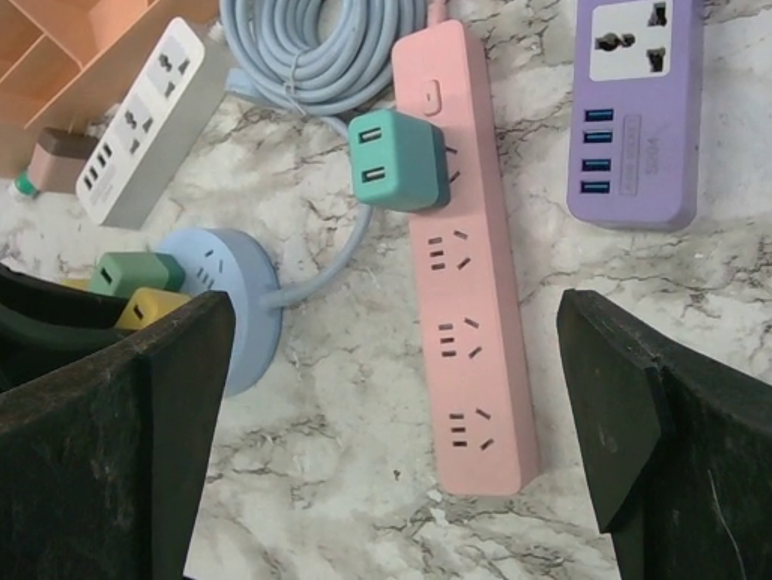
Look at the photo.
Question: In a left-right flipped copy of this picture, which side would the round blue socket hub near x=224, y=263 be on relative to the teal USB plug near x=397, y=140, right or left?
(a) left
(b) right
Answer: (b) right

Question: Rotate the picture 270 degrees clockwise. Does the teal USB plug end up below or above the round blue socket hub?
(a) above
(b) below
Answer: (a) above

